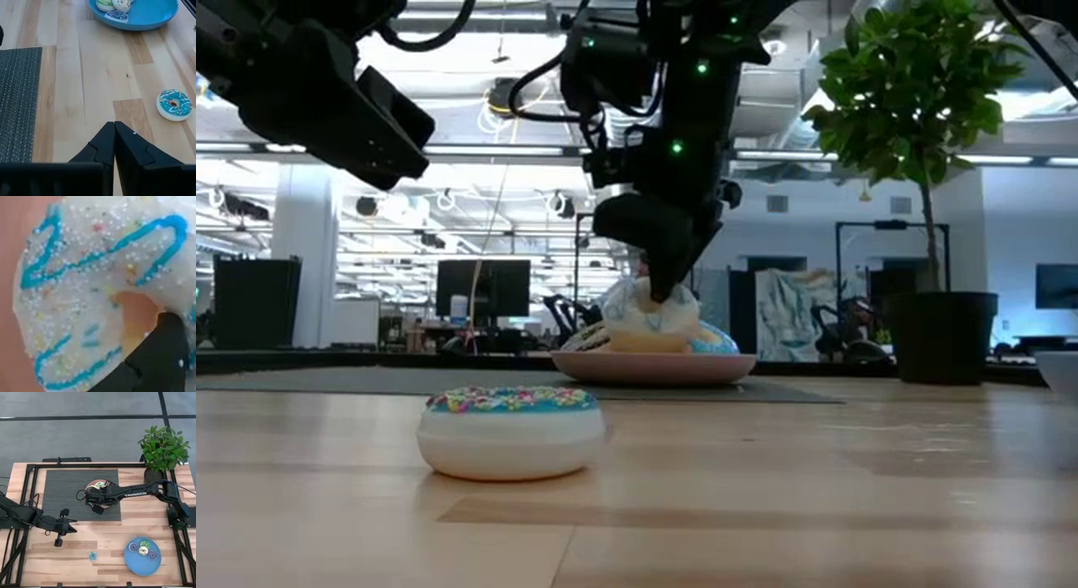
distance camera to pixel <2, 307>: 15.5 centimetres
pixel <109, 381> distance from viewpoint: 6.9 centimetres
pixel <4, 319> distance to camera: 15.4 centimetres
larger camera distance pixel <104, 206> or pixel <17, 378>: pixel <17, 378>
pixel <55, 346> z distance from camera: 11.4 centimetres
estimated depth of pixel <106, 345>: 11.1 centimetres
